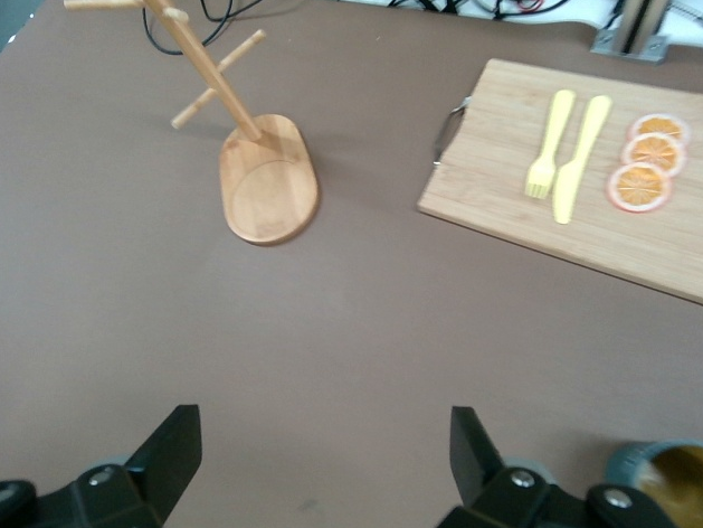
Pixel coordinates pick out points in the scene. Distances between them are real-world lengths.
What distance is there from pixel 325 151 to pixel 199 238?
0.219m

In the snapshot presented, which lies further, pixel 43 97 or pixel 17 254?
pixel 43 97

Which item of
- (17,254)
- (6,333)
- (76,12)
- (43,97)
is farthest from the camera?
(76,12)

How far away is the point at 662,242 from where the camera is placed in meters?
0.446

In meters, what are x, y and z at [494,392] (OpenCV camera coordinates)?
(0.149, 0.133, 0.448)

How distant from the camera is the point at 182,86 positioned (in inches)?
29.56

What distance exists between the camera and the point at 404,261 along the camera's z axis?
0.527m

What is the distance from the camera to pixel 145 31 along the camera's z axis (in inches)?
32.96

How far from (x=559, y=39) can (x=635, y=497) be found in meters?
0.646

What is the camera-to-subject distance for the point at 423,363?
0.477 m

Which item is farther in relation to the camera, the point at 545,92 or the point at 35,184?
the point at 35,184

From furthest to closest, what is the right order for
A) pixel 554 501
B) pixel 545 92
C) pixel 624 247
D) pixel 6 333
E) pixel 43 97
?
pixel 43 97, pixel 6 333, pixel 545 92, pixel 624 247, pixel 554 501

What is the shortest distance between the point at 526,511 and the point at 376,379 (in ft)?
1.307

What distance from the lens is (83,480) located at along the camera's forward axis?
0.103 metres

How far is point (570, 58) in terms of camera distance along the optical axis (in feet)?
1.874

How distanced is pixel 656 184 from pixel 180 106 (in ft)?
2.292

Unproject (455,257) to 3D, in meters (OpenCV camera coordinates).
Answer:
(0.123, -0.007, 0.512)

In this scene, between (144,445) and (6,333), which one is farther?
(6,333)

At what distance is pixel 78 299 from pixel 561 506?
70.0cm

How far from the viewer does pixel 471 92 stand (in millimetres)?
593

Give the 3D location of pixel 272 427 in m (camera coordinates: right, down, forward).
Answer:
(-0.091, 0.187, 0.493)

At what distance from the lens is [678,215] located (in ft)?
1.477

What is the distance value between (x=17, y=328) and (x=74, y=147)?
0.327 metres
